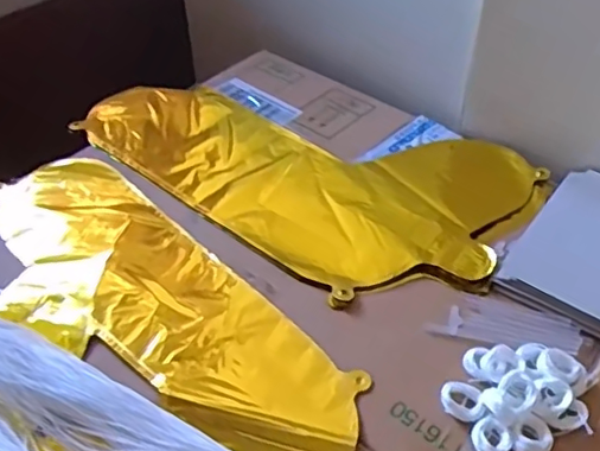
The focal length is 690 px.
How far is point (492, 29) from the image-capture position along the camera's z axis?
0.606 meters

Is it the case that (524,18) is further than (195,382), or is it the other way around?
(524,18)

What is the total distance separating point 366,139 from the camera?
68.0 cm

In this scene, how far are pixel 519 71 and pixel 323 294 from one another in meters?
0.286

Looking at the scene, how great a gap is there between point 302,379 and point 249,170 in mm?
236

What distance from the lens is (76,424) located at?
447 mm

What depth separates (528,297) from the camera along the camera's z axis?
0.519 metres

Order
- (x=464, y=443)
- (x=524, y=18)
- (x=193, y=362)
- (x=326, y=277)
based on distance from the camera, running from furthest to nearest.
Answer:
(x=524, y=18), (x=326, y=277), (x=193, y=362), (x=464, y=443)

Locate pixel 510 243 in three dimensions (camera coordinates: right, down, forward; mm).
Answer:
(172, 15, 557)

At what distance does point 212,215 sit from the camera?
1.959ft

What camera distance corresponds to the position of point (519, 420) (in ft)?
1.430

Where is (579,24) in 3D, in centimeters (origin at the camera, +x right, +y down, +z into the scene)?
(25.0, -18.0, 59.7)

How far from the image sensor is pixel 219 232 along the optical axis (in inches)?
22.85

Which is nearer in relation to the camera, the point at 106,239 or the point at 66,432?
the point at 66,432

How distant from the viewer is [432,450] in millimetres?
437

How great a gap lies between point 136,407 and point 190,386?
4.1 centimetres

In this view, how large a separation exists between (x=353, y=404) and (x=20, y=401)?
0.216m

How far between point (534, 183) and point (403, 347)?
228 millimetres

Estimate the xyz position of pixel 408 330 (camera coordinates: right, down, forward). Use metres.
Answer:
(0.079, 0.076, 0.500)

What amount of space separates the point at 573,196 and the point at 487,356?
20.5 centimetres

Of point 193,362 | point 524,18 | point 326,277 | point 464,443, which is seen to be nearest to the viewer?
point 464,443

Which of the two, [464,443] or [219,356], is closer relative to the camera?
[464,443]

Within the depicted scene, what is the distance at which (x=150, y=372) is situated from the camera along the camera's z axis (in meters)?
0.476
